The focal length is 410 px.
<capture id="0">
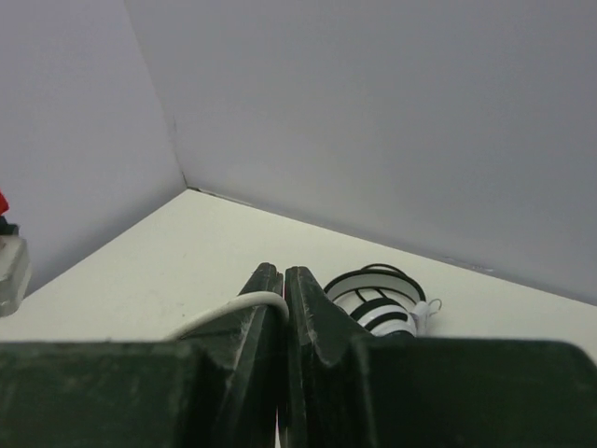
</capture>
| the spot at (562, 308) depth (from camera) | 0.573 m. |
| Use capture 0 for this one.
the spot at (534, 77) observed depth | 0.469 m. |
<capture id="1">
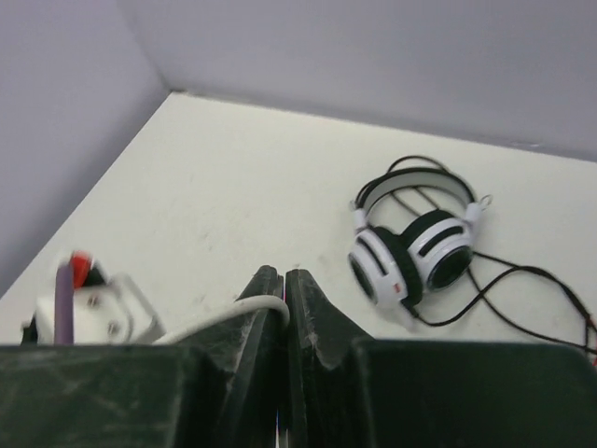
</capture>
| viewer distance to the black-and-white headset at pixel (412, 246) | 0.439 m. |
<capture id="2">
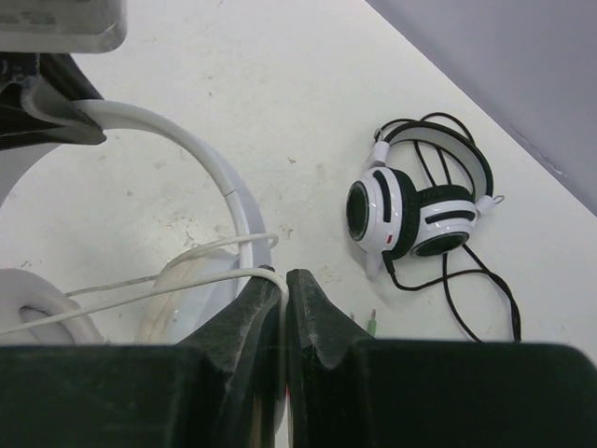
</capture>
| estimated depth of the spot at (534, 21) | 0.479 m. |
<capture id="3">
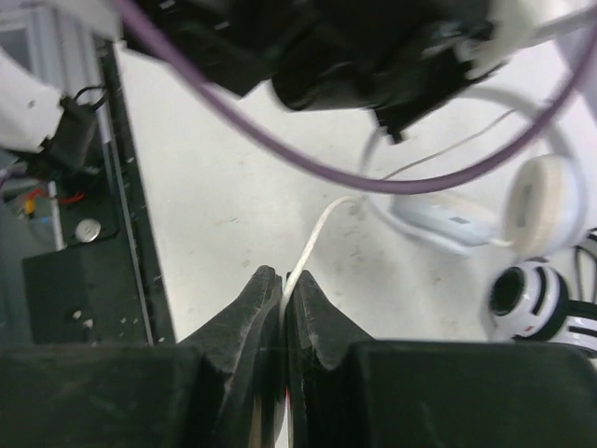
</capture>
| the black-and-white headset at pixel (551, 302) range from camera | 0.463 m. |
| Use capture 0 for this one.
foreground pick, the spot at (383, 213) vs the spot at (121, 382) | The spot at (121, 382). |
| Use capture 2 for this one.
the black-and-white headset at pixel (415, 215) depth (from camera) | 0.409 m. |
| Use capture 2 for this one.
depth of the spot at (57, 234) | 0.439 m. |
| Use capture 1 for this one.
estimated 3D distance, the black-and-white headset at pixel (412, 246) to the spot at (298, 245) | 0.190 m. |
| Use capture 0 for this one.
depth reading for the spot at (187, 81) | 0.821 m. |
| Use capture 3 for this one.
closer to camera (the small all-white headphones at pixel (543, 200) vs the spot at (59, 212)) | The small all-white headphones at pixel (543, 200). |
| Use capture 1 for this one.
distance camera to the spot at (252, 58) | 0.696 m. |
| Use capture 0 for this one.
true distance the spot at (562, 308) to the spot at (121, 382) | 0.674 m. |
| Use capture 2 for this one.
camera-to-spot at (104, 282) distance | 0.430 m. |
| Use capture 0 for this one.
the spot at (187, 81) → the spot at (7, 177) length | 0.375 m. |
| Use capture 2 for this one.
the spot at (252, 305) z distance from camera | 0.100 m. |
